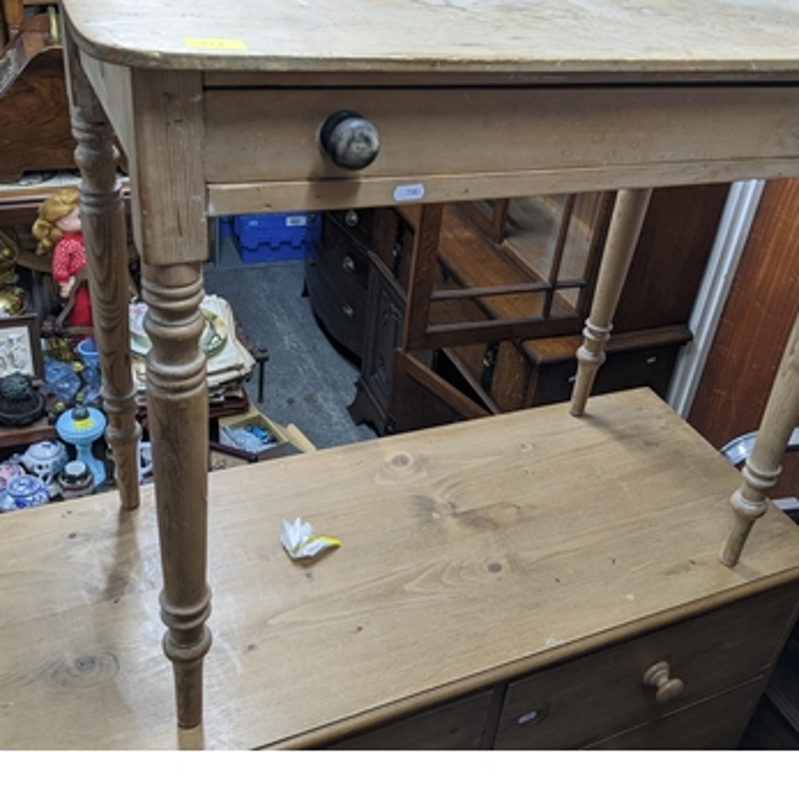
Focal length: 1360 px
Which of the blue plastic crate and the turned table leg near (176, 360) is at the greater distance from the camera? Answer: The blue plastic crate is further.
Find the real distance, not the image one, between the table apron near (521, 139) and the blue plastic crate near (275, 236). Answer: I'd say 2.74 meters.
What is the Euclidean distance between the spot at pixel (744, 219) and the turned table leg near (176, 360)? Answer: Looks like 1.64 meters.
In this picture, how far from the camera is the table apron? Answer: The depth is 1.56 meters.
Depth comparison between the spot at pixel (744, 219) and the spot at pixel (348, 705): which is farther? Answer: I think the spot at pixel (744, 219).
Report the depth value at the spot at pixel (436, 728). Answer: 1.83 meters or so.
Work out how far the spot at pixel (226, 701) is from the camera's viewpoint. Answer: 1.74 meters.
